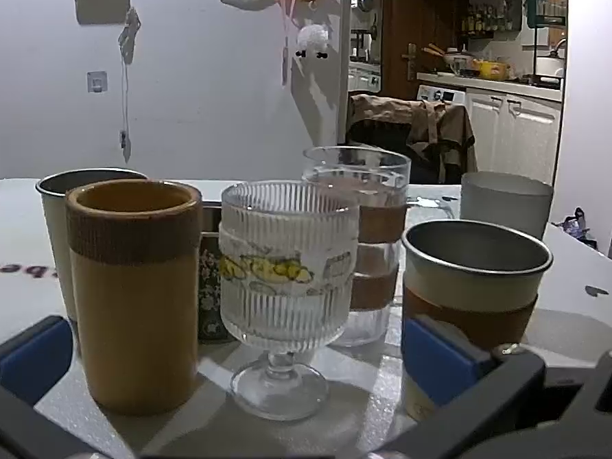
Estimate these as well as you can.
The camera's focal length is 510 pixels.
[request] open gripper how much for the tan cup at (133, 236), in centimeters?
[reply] Somewhere near 6.5 centimeters.
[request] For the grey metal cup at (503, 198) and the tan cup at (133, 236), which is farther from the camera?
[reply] The more distant is the grey metal cup.
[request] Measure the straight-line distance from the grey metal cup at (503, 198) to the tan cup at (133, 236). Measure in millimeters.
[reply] Around 254 millimeters.
